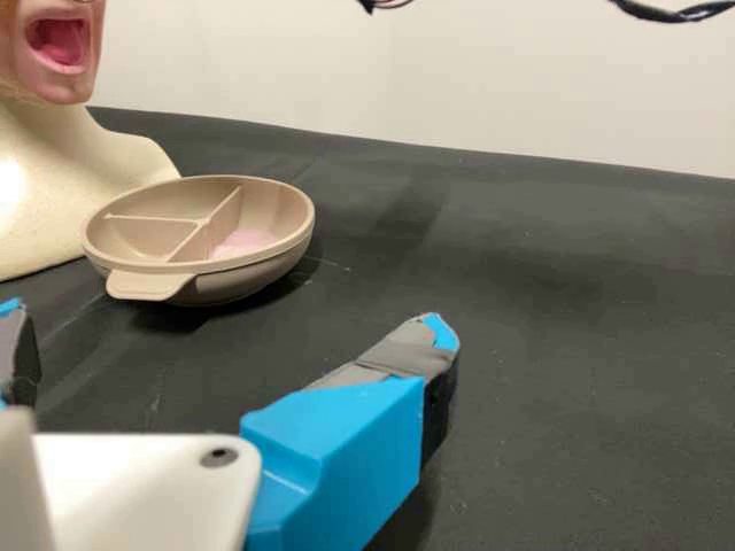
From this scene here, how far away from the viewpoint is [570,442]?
267mm

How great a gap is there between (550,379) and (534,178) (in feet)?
1.010

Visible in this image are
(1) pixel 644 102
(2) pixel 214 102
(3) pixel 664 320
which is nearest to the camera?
(3) pixel 664 320

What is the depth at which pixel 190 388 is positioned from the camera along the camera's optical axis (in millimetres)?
302

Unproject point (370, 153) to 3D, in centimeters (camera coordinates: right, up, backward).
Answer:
(0.3, 15.3, -62.4)

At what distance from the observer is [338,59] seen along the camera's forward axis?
2.142 feet

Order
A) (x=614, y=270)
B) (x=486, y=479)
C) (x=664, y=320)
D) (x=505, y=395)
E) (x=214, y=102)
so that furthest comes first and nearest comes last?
(x=214, y=102), (x=614, y=270), (x=664, y=320), (x=505, y=395), (x=486, y=479)

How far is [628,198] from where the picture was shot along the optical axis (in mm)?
504

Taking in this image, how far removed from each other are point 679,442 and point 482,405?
0.101 metres

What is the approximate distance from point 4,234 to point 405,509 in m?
0.387

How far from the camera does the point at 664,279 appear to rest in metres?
0.386

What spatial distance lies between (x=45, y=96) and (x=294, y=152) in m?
0.298

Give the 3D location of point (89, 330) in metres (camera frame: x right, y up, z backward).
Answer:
(-0.193, -0.038, -0.351)

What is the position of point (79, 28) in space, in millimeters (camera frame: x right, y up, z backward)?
(-210, 181, -369)

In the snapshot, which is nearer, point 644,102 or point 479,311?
point 479,311

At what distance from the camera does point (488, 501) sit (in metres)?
0.240

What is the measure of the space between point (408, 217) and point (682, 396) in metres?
0.270

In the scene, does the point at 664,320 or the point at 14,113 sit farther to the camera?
the point at 14,113

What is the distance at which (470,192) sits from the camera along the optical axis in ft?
1.722

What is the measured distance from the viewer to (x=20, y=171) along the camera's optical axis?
42.7 cm

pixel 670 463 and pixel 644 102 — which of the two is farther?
pixel 644 102

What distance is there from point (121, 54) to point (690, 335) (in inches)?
32.57

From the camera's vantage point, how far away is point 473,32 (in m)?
0.583
